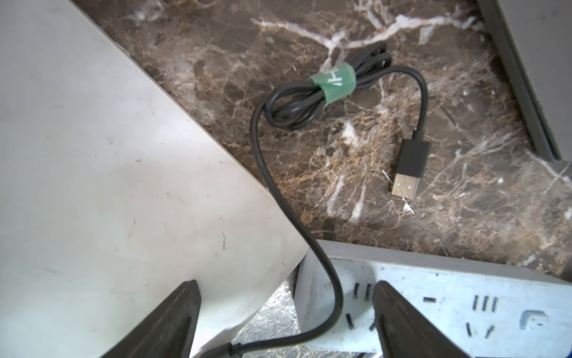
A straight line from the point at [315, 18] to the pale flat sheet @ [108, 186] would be 131 mm long.
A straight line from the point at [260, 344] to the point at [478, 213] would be 159 mm long.
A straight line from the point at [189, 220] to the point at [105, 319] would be 57 mm long.
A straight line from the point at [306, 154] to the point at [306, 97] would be 31 mm long.
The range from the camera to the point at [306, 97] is 95 mm.
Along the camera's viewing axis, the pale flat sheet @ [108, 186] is 89 mm out.
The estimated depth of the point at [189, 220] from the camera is 95 mm.
